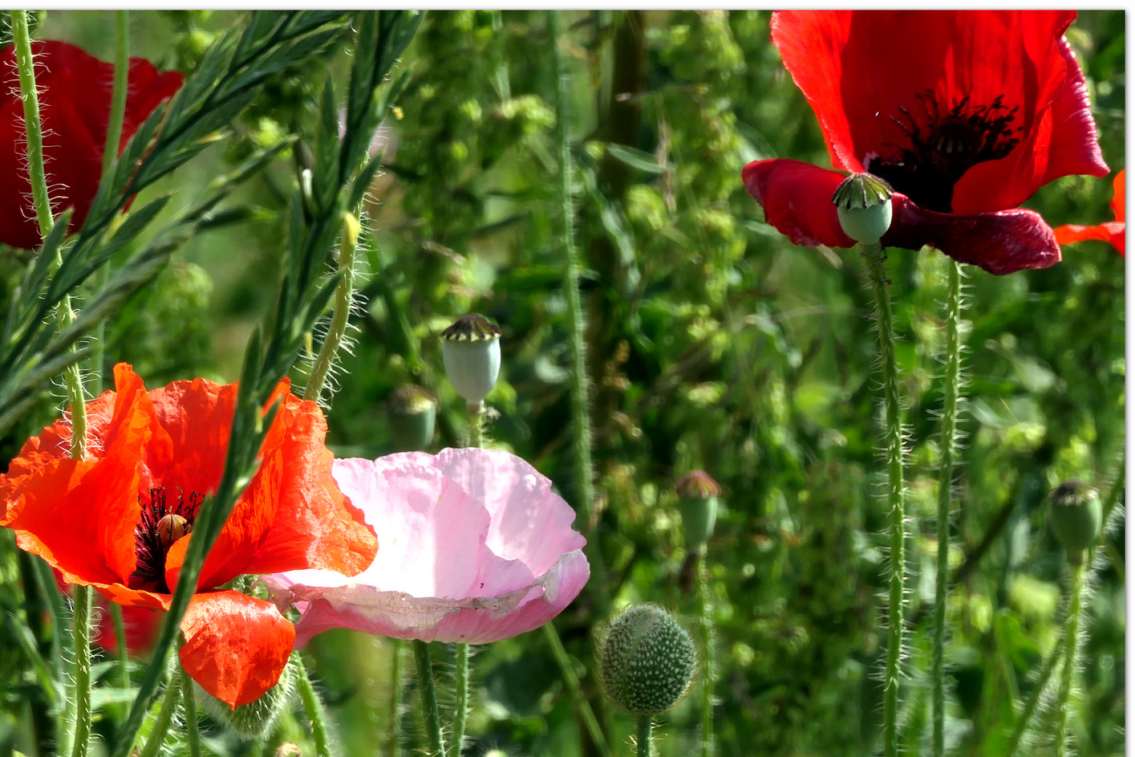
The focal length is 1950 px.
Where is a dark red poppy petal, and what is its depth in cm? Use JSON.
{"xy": [977, 236], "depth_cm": 40.1}
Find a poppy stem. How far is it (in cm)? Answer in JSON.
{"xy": [893, 527], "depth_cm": 40.4}
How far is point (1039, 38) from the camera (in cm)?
42.2
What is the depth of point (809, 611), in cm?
57.1
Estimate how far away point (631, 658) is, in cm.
39.0
